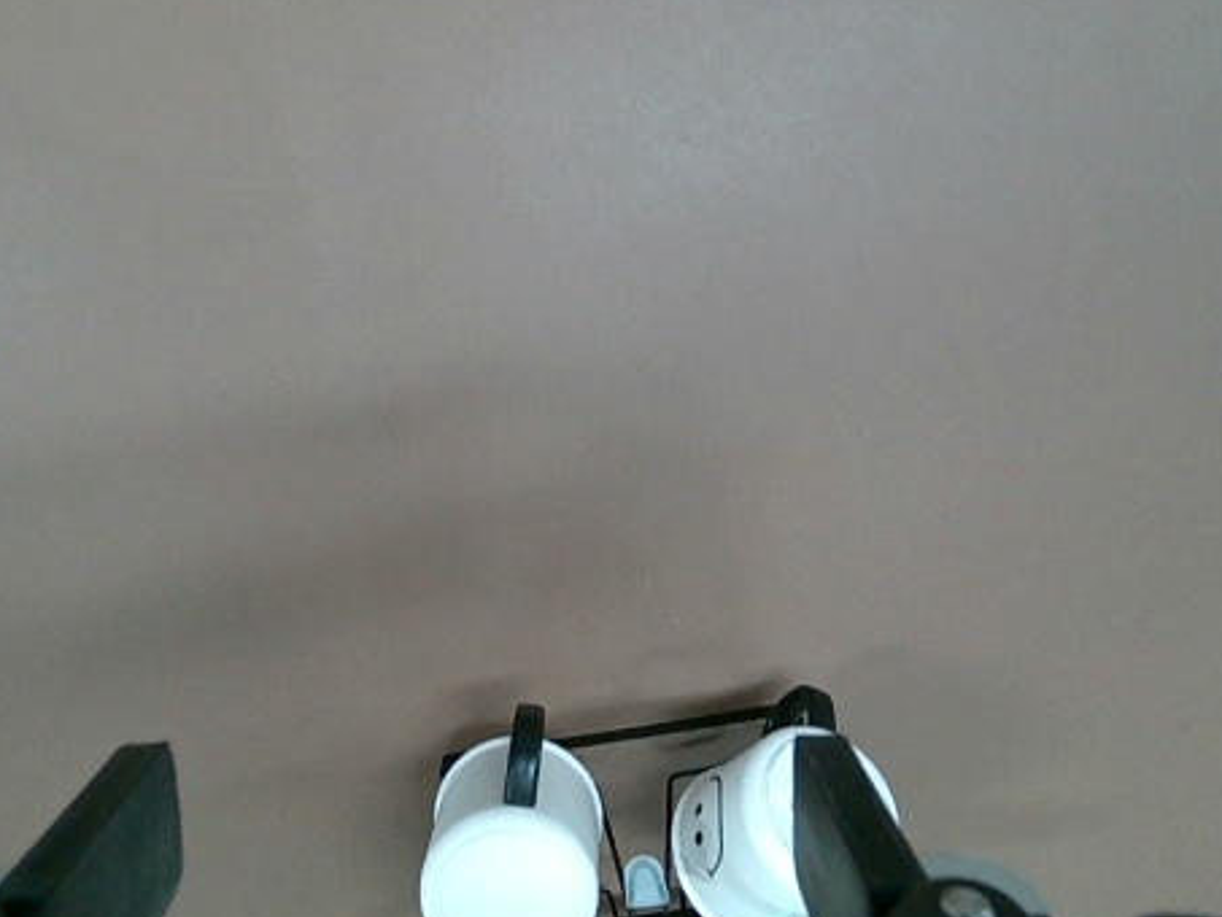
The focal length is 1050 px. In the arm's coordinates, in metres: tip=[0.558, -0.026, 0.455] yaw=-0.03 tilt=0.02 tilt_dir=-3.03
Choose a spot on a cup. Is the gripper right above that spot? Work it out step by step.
Cup: pixel (511, 864)
Going straight down, the gripper lands at: (543, 387)
Gap right in the image ≈ -0.018 m
Gap up in the image ≈ -0.216 m
Image right, in the arm's axes = (cos(yaw), sin(yaw)) = (cos(-0.03), sin(-0.03)) = (1.000, -0.030)
Image up, in the arm's axes = (-sin(yaw), cos(yaw)) = (0.030, 1.000)
Move = gap right · image right + gap up · image up = -0.018 · (1.000, -0.030) + (-0.216) · (0.030, 1.000) = (-0.024, -0.215) m
New position = tip + move = (0.558, -0.026) + (-0.024, -0.215) = (0.534, -0.241) m
Length of the move = √((-0.024)² + (-0.215)²) = 0.216 m
Lined up (within 0.02 m)? 0.216 ≥ 0.02, so no
